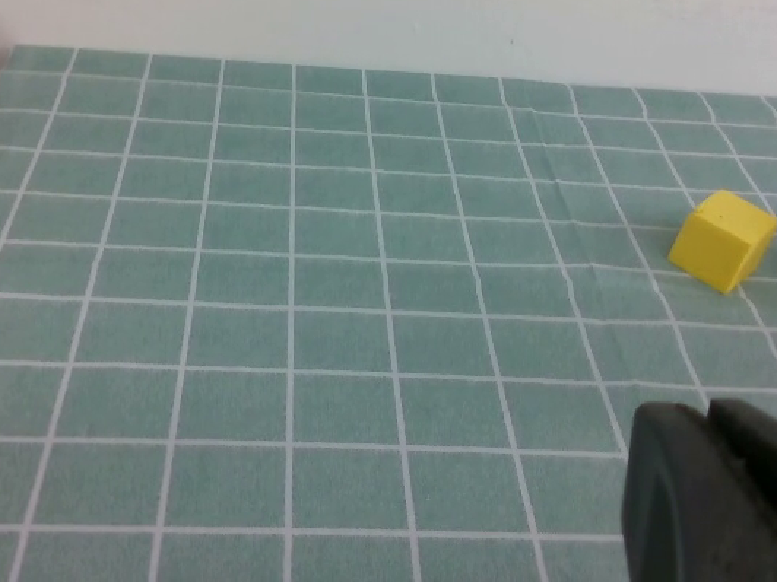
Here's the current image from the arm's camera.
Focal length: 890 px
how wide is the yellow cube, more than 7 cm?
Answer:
No
